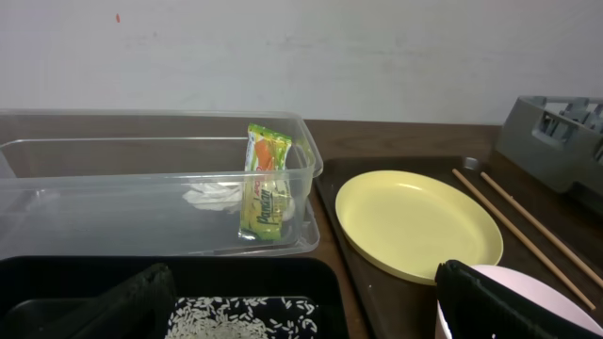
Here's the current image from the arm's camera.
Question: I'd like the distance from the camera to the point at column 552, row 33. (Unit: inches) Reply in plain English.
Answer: The camera sees the point at column 552, row 33 at a depth of 23.3in.

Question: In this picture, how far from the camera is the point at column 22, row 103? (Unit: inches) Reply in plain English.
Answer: Seen from the camera, the point at column 22, row 103 lies at a depth of 21.0in.

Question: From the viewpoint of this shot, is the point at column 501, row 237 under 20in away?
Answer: Yes

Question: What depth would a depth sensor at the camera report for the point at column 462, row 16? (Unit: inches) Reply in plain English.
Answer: The point at column 462, row 16 has a depth from the camera of 21.8in.

